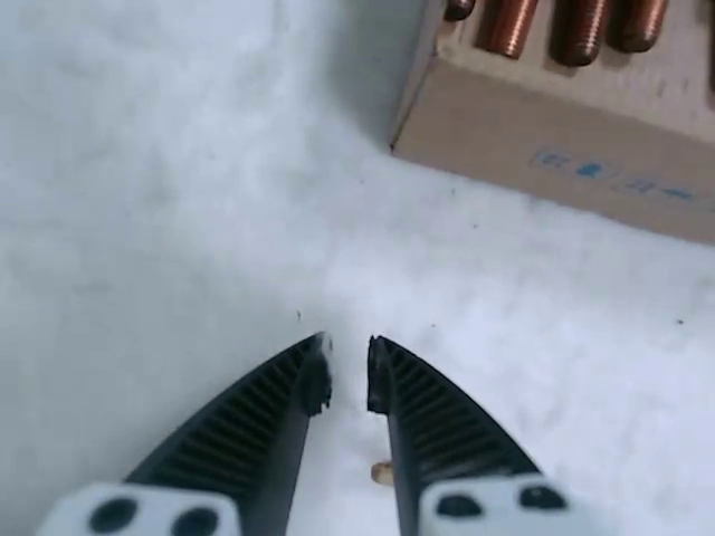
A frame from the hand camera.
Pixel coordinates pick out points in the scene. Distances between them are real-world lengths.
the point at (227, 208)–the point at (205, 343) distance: 0.042 meters
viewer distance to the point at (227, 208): 0.159 meters
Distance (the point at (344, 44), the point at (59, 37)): 0.088 meters
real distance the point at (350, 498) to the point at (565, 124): 0.122 meters
